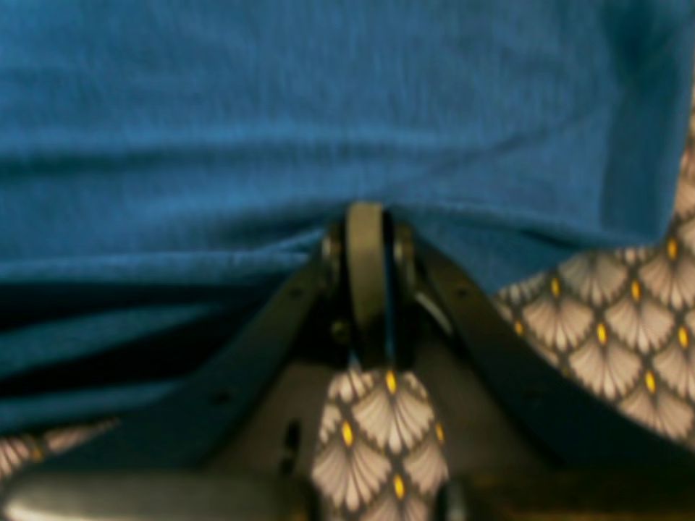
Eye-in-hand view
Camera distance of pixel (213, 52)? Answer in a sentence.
Pixel (213, 52) has a depth from the camera of 188 mm.
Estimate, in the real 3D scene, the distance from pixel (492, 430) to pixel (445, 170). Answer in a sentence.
A string stretched from pixel (492, 430) to pixel (445, 170) would measure 136 mm.
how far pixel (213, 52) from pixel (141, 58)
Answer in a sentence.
A straight line from pixel (213, 52) to pixel (141, 58) would be 32 mm long.
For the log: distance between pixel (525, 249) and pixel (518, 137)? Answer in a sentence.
The direct distance between pixel (525, 249) and pixel (518, 137) works out to 54 mm.
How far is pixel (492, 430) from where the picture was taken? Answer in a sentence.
The depth of pixel (492, 430) is 59 mm.
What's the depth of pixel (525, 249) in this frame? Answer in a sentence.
The range from the camera to pixel (525, 249) is 170 mm.
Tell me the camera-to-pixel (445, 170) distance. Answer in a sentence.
In this image, the depth of pixel (445, 170) is roughly 176 mm.
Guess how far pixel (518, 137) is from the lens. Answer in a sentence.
Pixel (518, 137) appears at a camera distance of 181 mm.
